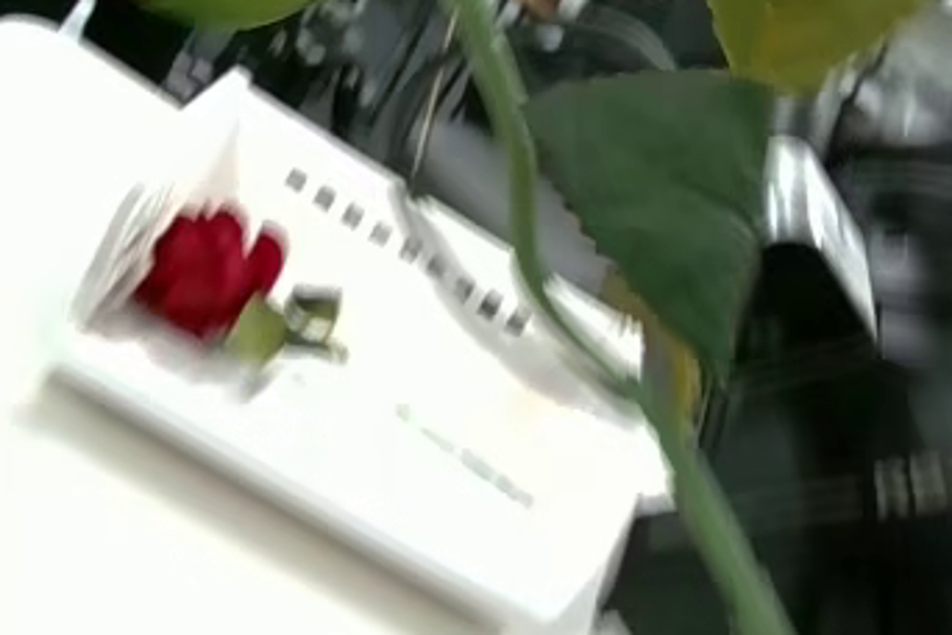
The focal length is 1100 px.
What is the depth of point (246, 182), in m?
0.810
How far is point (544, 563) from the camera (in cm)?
68.1
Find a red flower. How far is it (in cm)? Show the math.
Pixel: (196, 271)
Endpoints: (182, 330), (240, 215)
Apparent span = √((240 - 182)² + (330 - 215)²) = 129 px
Actual span ≈ 8.1 cm
Depth = focal length × actual span / apparent span = 1100 × 8.1 / 129 = 69.1 cm
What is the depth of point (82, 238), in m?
0.733
